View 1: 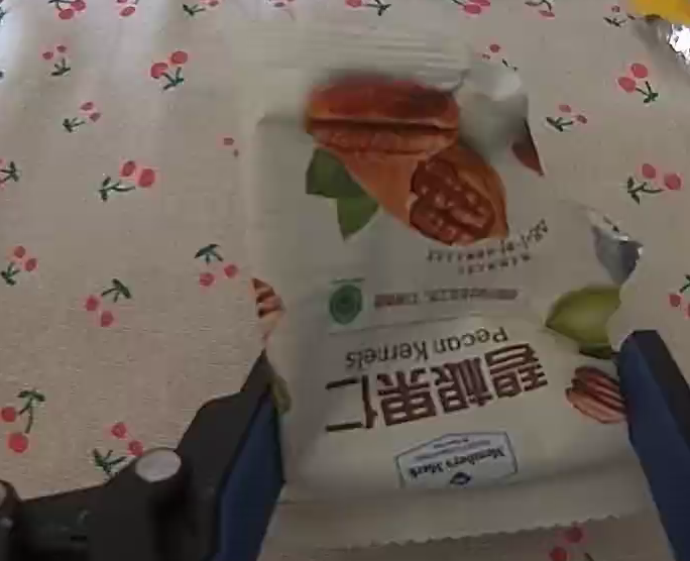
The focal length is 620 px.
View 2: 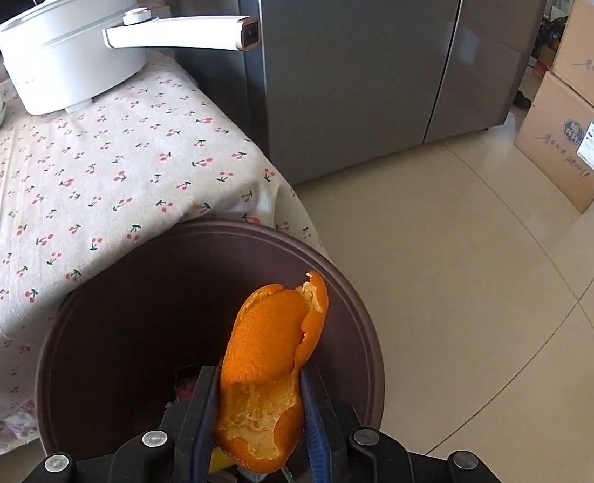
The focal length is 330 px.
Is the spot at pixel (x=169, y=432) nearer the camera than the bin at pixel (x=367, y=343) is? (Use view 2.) Yes
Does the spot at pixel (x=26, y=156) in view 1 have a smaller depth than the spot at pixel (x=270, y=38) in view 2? Yes
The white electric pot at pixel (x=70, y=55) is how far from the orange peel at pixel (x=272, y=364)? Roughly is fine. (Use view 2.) 46 centimeters
